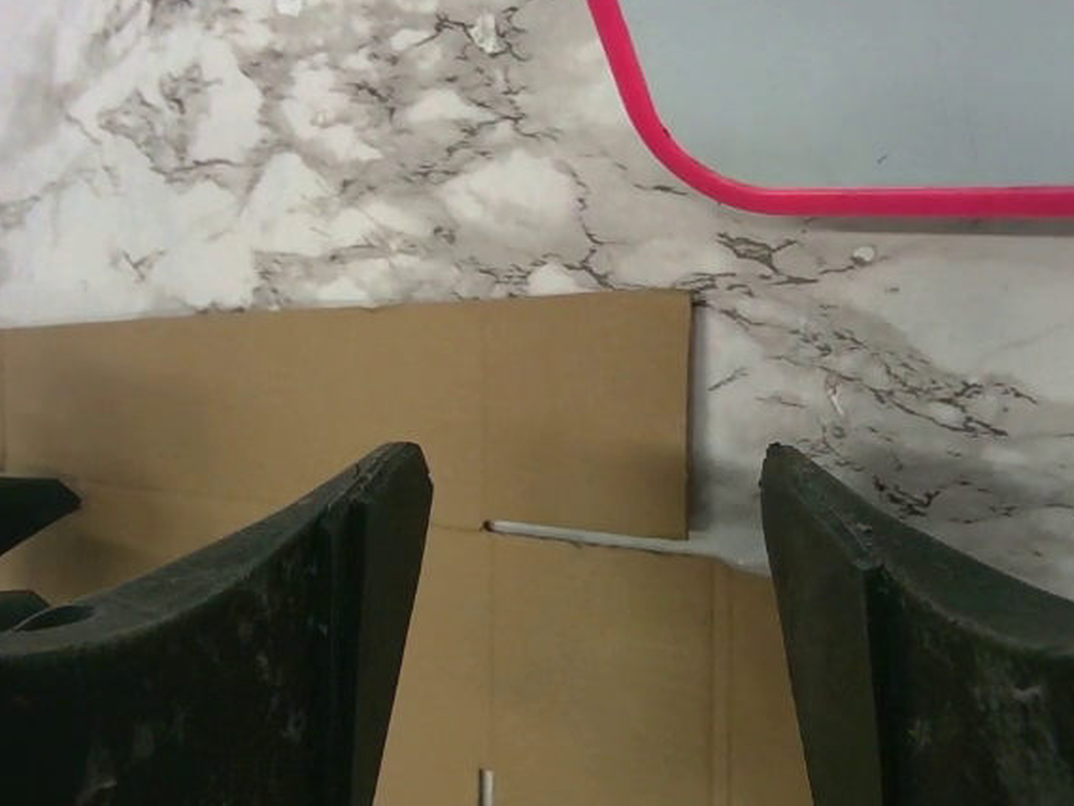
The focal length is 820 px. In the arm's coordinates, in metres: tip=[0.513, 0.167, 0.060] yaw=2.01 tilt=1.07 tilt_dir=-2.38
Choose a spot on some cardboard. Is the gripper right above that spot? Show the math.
Cardboard: at (595, 682)
Spot straight below the gripper: (690, 458)
Gap right in the image ≈ -0.027 m
Gap up in the image ≈ -0.053 m
Image right, in the arm's axes = (cos(yaw), sin(yaw)) = (cos(2.01), sin(2.01)) = (-0.425, 0.905)
Image up, in the arm's axes = (-sin(yaw), cos(yaw)) = (-0.905, -0.425)
Move = gap right × image right + gap up × image up = -0.027 × (-0.425, 0.905) + (-0.053) × (-0.905, -0.425) = (0.059, -0.002) m
New position = tip + move = (0.513, 0.167) + (0.059, -0.002) = (0.572, 0.165) m
Length of the move = √(0.059² + (-0.002)²) = 0.059 m
Lined up (within 0.02 m)? 0.059 ≥ 0.02, so no
